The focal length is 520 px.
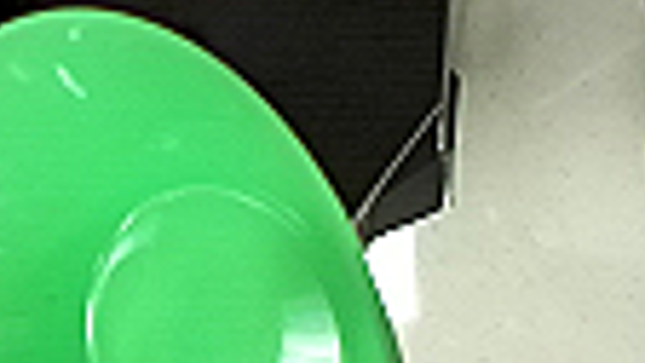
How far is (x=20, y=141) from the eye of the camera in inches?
6.43

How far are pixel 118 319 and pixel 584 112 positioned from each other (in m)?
0.643

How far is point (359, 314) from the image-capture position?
13.1 cm

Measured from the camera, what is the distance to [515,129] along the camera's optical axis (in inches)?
26.76

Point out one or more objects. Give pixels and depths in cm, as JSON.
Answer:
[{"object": "lime-green plastic bowl", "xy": [112, 279], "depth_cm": 18.3}]

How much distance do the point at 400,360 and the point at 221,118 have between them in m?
0.079

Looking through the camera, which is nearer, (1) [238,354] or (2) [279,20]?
(1) [238,354]

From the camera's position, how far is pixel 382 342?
0.120 meters

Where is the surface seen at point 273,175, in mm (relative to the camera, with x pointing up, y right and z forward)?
(2, -14, 146)

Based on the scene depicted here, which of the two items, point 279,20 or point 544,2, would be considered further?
point 544,2

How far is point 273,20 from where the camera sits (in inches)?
16.61

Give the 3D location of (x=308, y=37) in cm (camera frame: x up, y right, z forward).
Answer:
(11.3, -1.2, 41.4)

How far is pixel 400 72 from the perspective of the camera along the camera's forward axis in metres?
0.394

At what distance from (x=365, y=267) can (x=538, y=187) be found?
23.81 inches

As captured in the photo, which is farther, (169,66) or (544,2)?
(544,2)

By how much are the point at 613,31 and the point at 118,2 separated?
0.575 m

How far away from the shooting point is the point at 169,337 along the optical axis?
0.566 ft

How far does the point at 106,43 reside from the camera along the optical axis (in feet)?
0.484
